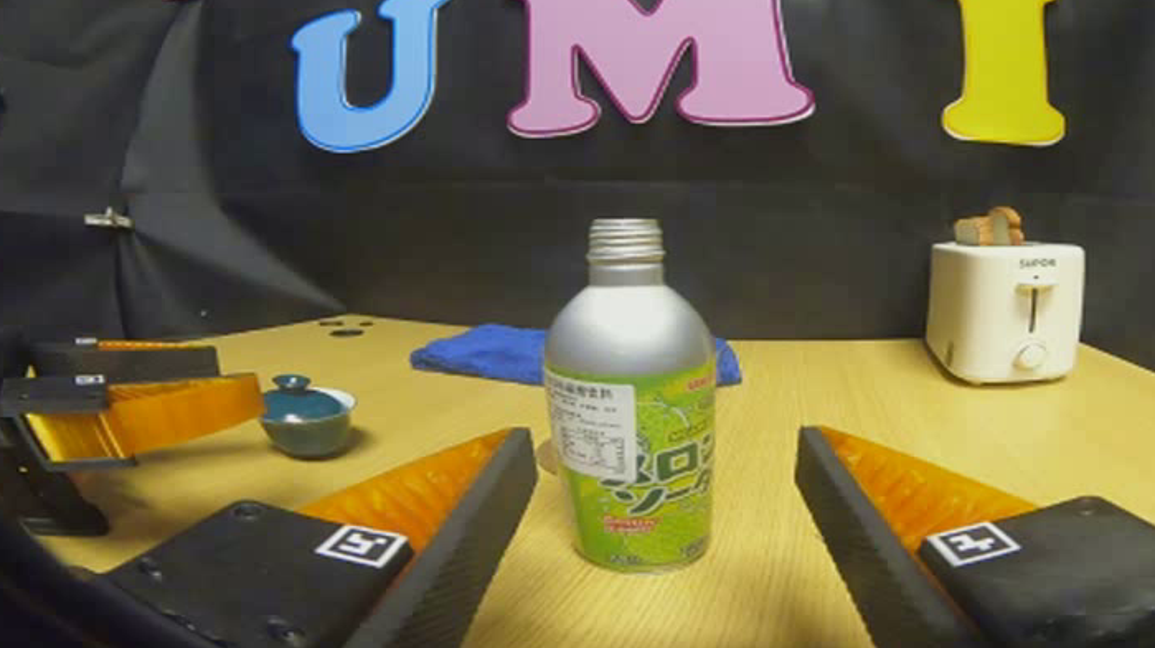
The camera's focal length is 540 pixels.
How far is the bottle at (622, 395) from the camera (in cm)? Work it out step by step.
Actual size ≈ 6.0 cm
Endpoints: (546, 395), (713, 395)
Size in pixels = 713 − 546 = 167 px
Depth = focal length × actual size / size in pixels = 540 × 6.0 / 167 = 19.4 cm
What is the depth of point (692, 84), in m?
0.59
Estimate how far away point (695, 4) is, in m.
0.56
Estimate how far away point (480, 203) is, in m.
0.69
